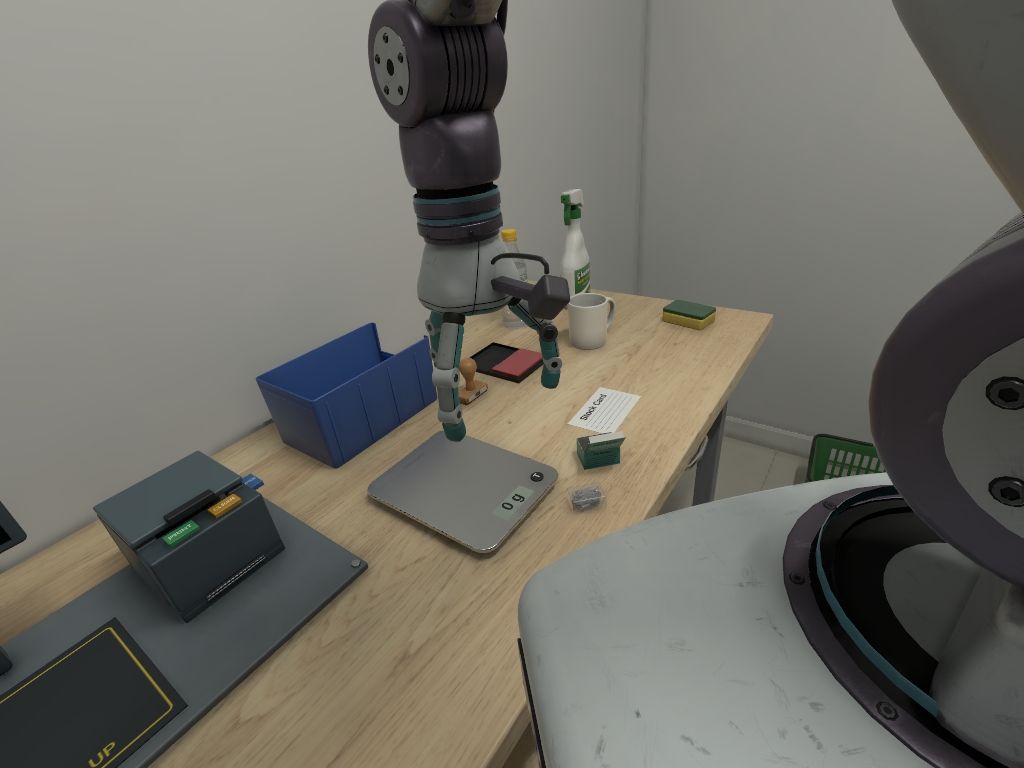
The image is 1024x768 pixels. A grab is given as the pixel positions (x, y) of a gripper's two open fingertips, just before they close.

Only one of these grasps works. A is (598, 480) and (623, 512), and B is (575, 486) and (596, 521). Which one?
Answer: B

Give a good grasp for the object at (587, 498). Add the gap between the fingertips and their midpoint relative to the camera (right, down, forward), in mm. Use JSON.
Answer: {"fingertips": [[559, 506], [614, 497]], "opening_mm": 72, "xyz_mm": [96, 151, 653]}

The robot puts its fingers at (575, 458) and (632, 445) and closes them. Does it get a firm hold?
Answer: Yes

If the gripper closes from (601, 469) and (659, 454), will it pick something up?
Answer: No

